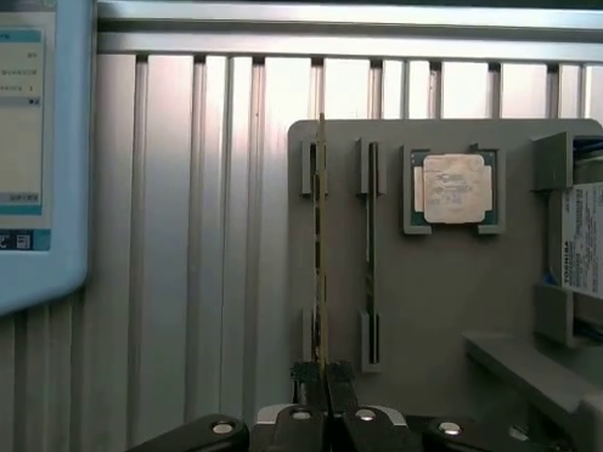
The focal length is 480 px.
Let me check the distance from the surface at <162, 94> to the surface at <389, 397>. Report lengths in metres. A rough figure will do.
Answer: 0.25 m
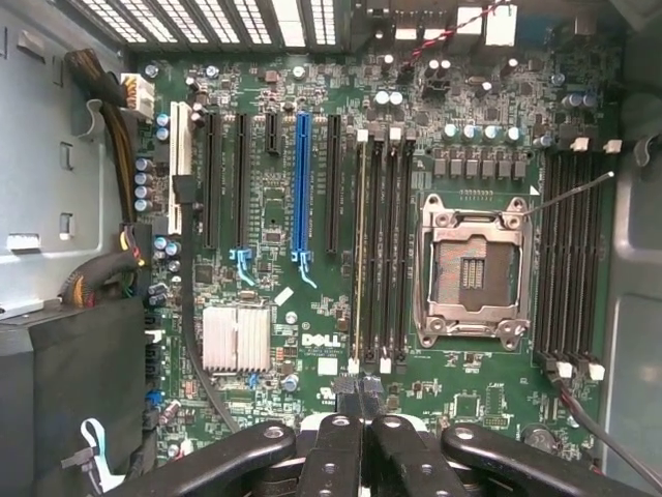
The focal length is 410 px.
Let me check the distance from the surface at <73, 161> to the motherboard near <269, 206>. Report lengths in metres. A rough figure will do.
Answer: 0.12 m
